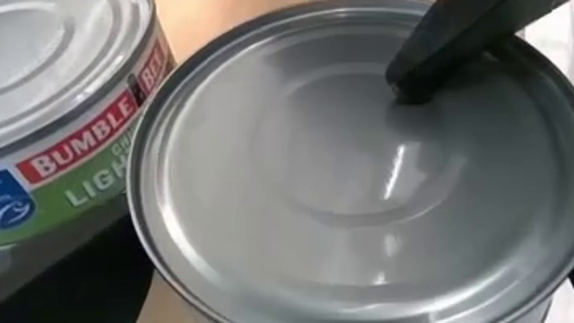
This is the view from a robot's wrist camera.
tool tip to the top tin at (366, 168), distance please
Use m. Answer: ~0.016 m
